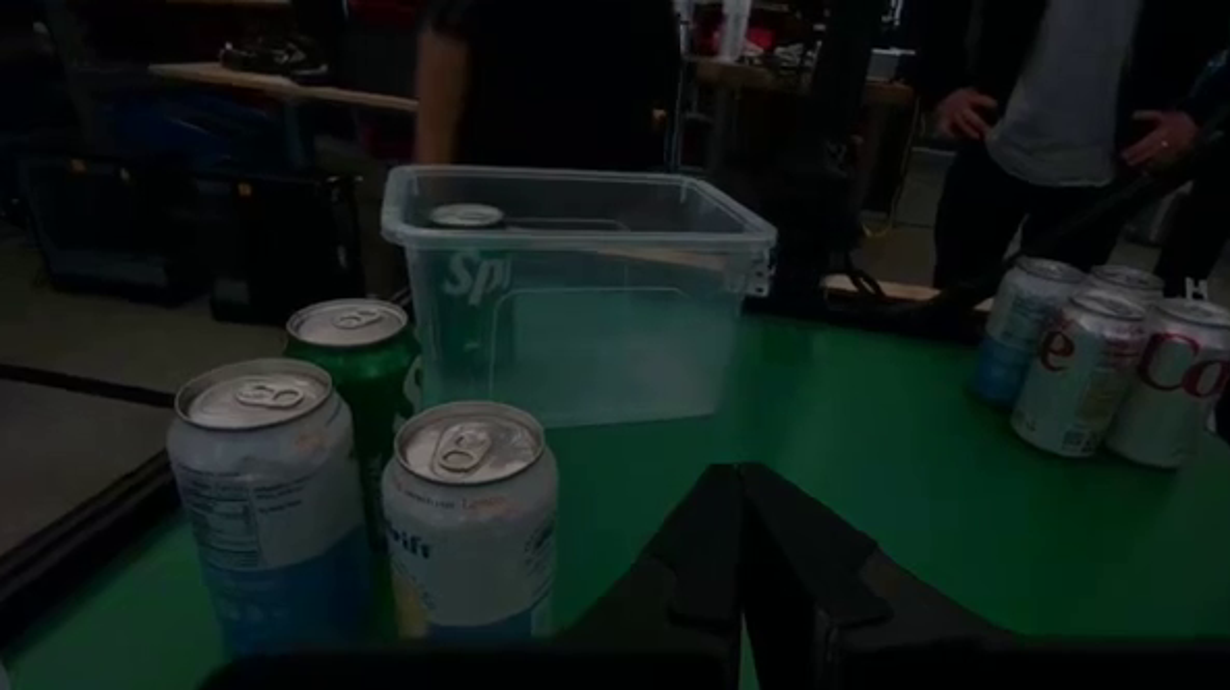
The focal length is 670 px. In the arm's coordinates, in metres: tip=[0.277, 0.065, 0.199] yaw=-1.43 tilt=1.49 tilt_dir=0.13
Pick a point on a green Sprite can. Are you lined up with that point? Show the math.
Green Sprite can: pixel (347, 334)
Where the gripper would land if lowered vertically: below the picture
Error right in the picture ≈ -0.156 m
Error up in the picture ≈ 0.205 m
Picture right, in the arm's axes = (cos(yaw), sin(yaw)) = (cos(-1.43), sin(-1.43)) = (0.140, -0.990)
Picture up, in the arm's axes = (-sin(yaw), cos(yaw)) = (0.990, 0.140)
Move = error right × picture right + error up × picture up = -0.156 × (0.140, -0.990) + 0.205 × (0.990, 0.140) = (0.181, 0.183) m
New position = tip + move = (0.277, 0.065) + (0.181, 0.183) = (0.458, 0.248) m
Length of the move = √(0.181² + 0.183²) = 0.257 m
Lined up (within 0.02 m)? 0.257 ≥ 0.02, so no
